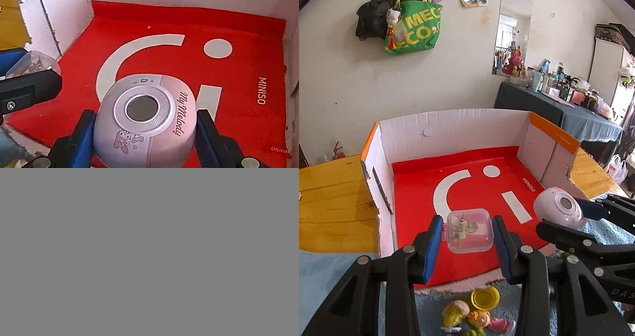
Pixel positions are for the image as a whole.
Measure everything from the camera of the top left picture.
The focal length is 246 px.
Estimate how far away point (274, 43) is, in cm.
25.2
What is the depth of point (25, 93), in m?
0.136
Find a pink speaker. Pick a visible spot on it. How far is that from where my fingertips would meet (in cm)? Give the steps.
Where the fingertips would meet: pixel (146, 121), depth ~ 12.9 cm
Pink speaker: pixel (144, 124), depth ~ 10.3 cm
Forward = object depth - fingertip depth = 10.3 - 12.9 = -2.6 cm
Right of the fingertips ~ -0.1 cm
Down from the fingertips ~ -0.6 cm
Straight-line distance = sqrt(forward**2 + right**2 + down**2) = sqrt((-2.6)**2 + (-0.1)**2 + (-0.6)**2) = 2.7 cm
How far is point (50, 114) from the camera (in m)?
0.224
